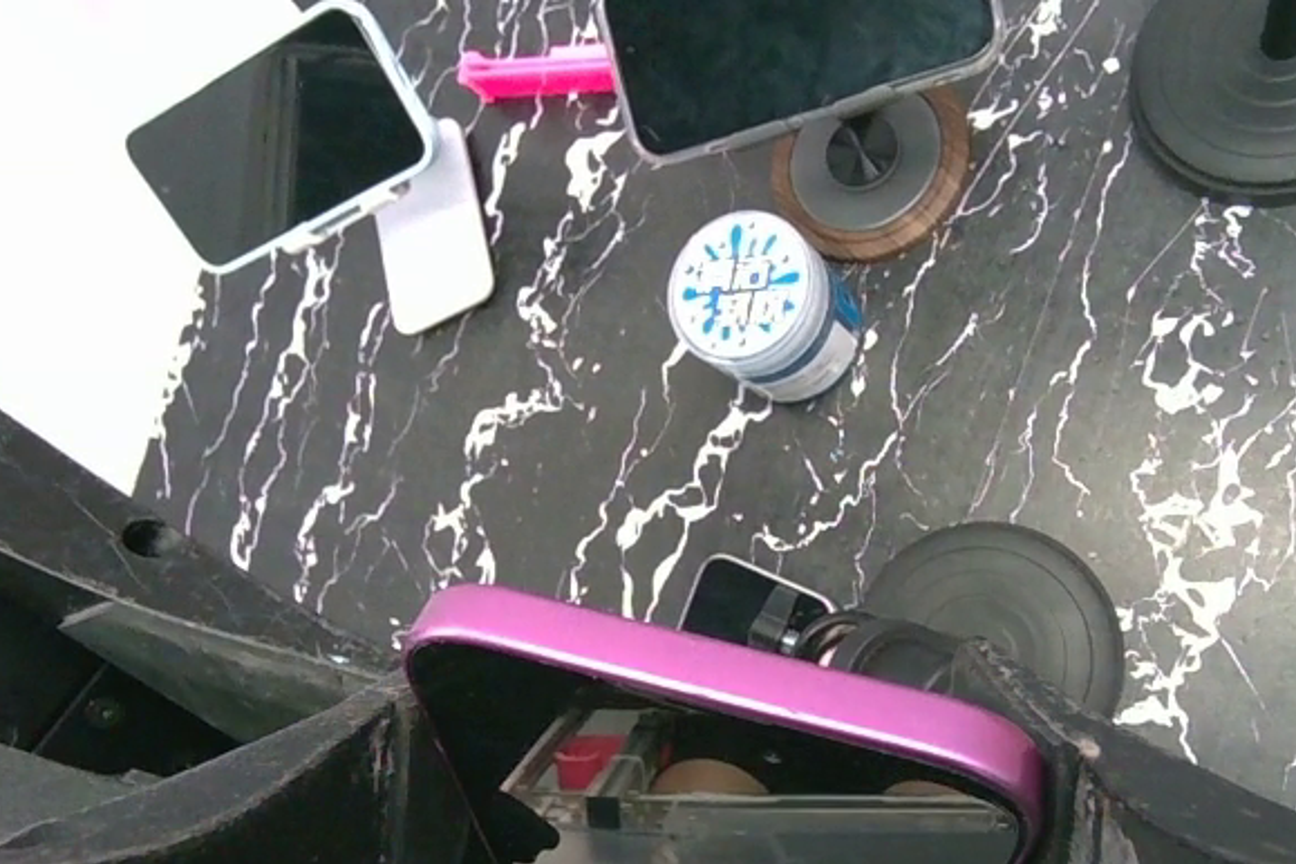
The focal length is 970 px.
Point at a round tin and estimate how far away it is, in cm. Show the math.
Position in the image: (764, 303)
Opposite edges: (689, 237), (833, 381)
Size in the image = sqrt((833 - 689)**2 + (381 - 237)**2) = 204 px
Actual size ~ 8.6 cm
Depth = focal length * actual size / size in the image = 970 * 8.6 / 204 = 40.9 cm
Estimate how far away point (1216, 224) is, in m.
0.39
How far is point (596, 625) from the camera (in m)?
0.10
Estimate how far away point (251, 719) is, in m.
0.17
